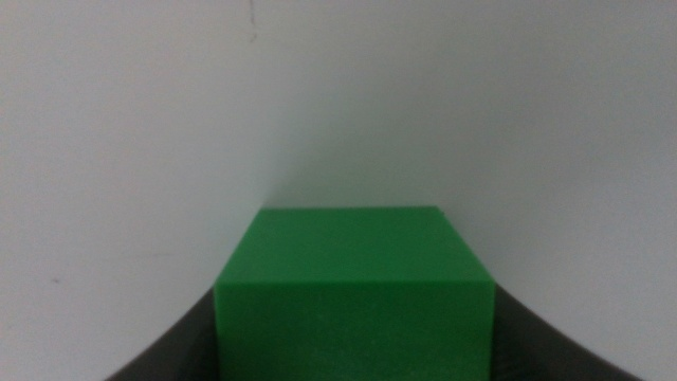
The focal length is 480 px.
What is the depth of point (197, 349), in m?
0.086
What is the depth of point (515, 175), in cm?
13.5
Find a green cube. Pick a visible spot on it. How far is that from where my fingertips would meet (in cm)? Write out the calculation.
Where the fingertips would meet: pixel (354, 315), depth ≈ 11.9 cm
Green cube: pixel (353, 290), depth ≈ 9.4 cm
Forward = object depth - fingertip depth = 9.4 - 11.9 = -2.5 cm
Right of the fingertips ≈ -0.1 cm
Down from the fingertips ≈ -1.2 cm
Straight-line distance = sqrt(forward^2 + right^2 + down^2) = sqrt((-2.5)^2 + (-0.1)^2 + (-1.2)^2) = 2.8 cm
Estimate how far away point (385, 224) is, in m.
0.127
